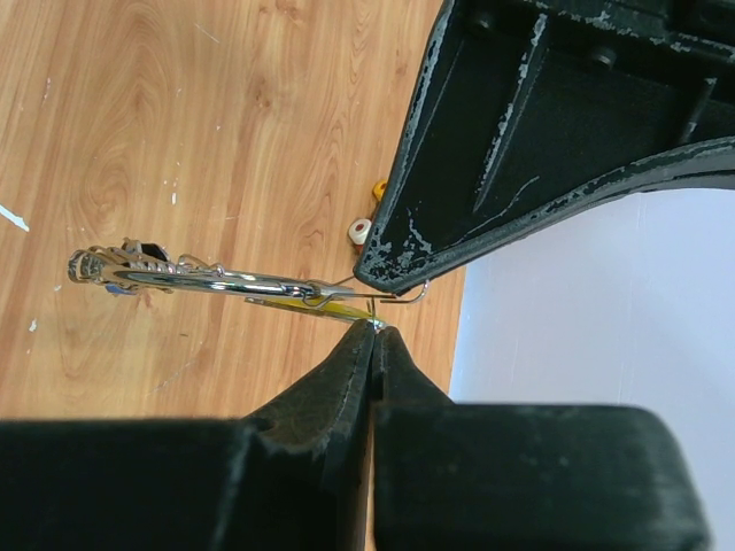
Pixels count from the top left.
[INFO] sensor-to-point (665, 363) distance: 0.603 m
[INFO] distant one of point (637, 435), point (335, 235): Point (335, 235)
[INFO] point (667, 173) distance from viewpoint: 0.110 m
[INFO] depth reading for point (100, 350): 0.344 m
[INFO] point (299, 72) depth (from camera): 0.464 m
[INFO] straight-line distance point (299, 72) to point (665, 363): 0.553 m
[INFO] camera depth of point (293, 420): 0.079 m
